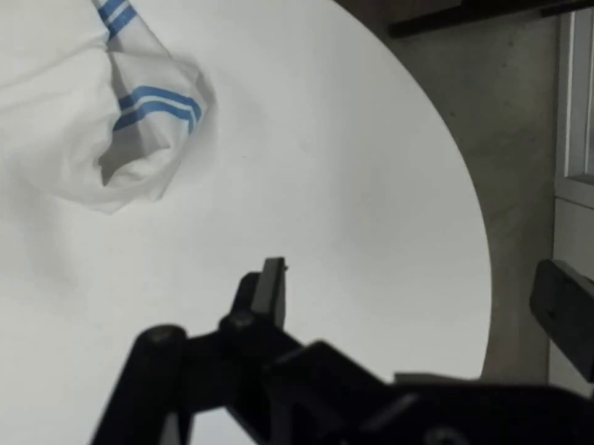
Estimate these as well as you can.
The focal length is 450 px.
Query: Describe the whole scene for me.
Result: A round white tabletop fills most of the view, with a crumpled white cloth with blue stripes at the upper left. Black gripper parts cover the bottom of the frame, and another dark part shows at the right edge. Beyond the table there's a grey floor and a pale framed structure on the right.
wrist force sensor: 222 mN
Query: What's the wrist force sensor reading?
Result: The wrist force sensor reads 222 mN.
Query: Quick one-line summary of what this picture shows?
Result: A wrist-camera view of black gripper parts above a white round table with a blue-striped white cloth on it.
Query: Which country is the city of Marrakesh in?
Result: Marrakesh is in Morocco.
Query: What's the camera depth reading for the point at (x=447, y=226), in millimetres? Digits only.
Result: 514
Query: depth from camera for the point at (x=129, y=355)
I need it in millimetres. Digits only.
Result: 106
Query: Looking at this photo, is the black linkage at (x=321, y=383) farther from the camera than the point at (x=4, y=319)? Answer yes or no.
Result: No.
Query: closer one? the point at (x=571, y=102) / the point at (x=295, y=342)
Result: point at (x=295, y=342)
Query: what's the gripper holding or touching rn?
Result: Nothing that I can see
